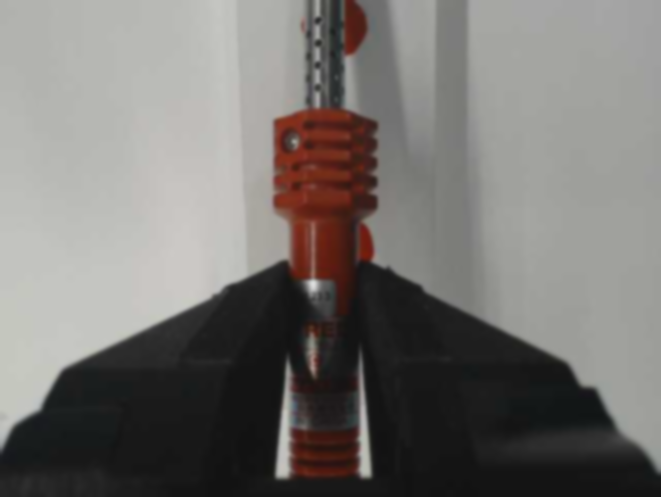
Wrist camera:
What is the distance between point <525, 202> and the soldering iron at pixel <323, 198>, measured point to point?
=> 93mm
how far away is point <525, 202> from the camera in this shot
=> Roughly 214mm.
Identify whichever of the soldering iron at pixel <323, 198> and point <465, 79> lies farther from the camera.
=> Point <465, 79> is more distant.
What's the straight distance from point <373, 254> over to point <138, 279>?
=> Estimated: 75mm.
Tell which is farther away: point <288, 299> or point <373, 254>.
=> Point <373, 254>, it's more distant.
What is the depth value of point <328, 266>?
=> About 149mm from the camera.
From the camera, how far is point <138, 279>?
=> Roughly 213mm.
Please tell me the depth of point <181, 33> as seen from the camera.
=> That's 201mm.
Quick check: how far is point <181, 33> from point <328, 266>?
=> They're about 97mm apart.
